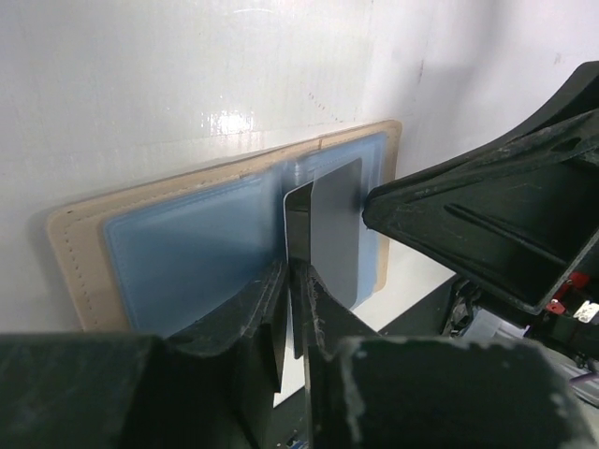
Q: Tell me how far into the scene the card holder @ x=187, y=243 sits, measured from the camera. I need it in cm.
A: 12.5 cm
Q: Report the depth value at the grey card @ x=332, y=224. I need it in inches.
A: 6.8 in
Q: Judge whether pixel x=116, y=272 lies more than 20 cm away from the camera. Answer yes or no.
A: no
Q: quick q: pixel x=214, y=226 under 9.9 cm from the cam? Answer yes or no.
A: no
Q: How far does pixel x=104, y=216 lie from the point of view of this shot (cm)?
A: 10.3 cm
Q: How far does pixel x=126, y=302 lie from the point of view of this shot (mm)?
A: 118 mm
